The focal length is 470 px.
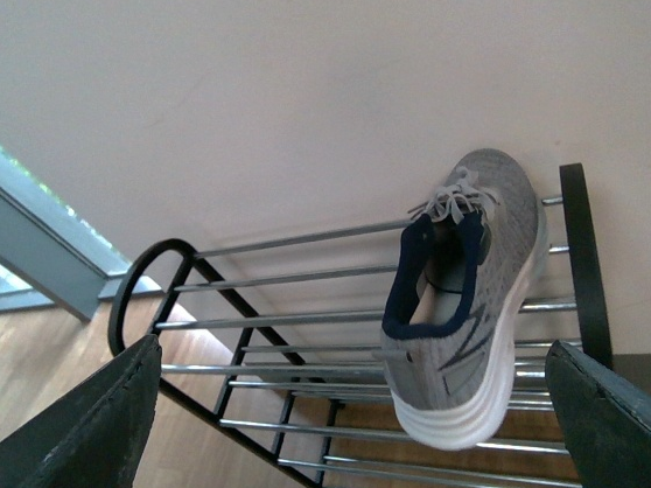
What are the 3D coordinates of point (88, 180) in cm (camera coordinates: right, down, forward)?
(-32.7, -8.8, 63.1)

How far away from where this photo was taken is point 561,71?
1.267 ft

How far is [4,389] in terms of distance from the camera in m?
1.65

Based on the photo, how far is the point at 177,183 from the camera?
59.3 cm

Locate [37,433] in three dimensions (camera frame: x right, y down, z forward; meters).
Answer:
(-0.043, 0.028, 0.068)

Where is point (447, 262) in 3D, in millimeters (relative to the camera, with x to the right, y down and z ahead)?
(88, 13, 337)

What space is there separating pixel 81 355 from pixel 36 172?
115.4 centimetres

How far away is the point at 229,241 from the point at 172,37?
292 mm

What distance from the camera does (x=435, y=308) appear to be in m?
0.34

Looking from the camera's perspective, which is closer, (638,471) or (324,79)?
(638,471)

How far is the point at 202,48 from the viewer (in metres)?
0.44

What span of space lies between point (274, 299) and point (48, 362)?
4.308 ft

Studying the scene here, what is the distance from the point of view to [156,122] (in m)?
0.52

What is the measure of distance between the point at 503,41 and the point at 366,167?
179mm

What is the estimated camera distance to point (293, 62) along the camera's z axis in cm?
42.9

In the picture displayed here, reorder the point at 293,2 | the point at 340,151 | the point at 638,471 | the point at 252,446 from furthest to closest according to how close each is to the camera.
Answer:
the point at 252,446
the point at 340,151
the point at 293,2
the point at 638,471

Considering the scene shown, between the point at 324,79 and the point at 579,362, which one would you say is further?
the point at 324,79

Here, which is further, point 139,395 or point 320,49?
point 320,49

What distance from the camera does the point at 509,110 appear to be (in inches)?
16.52

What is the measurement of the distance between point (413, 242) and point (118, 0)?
35.3 cm

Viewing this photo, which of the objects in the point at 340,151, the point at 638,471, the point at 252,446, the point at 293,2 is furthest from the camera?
the point at 252,446

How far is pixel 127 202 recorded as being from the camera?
0.65 m

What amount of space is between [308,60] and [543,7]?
0.637 feet
